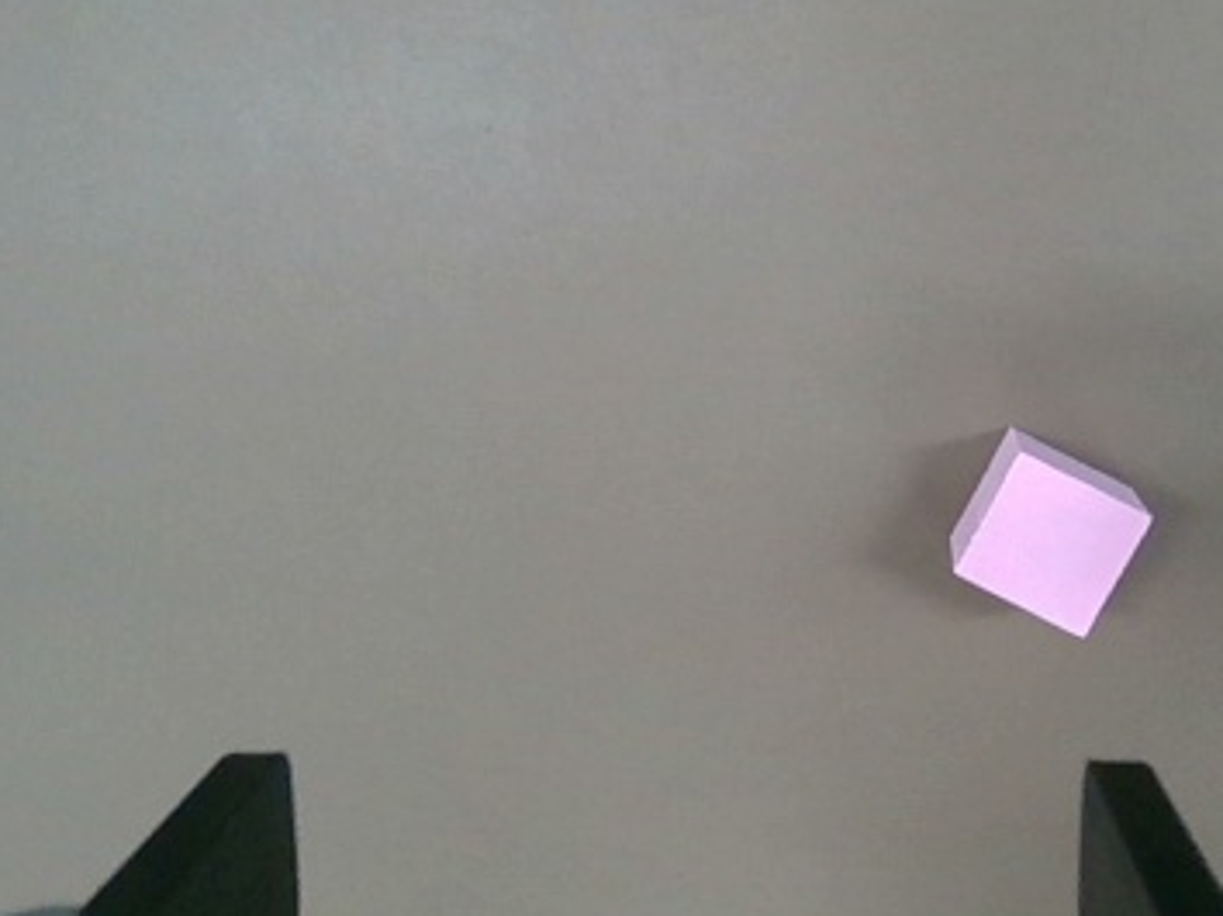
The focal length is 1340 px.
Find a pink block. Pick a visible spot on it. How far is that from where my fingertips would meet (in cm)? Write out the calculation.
Where the fingertips would meet: pixel (687, 839), depth ≈ 16.4 cm
Pink block: pixel (1048, 534), depth ≈ 56.5 cm
Forward = object depth - fingertip depth = 56.5 - 16.4 = 40.1 cm
Right of the fingertips ≈ 12.7 cm
Down from the fingertips ≈ 2.3 cm
Straight-line distance = √(forward² + right² + down²) = √(40.1² + 12.7² + 2.3²) = 42.1 cm
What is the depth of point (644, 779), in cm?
65.2
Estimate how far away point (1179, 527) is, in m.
0.622
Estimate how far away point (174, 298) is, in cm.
64.0
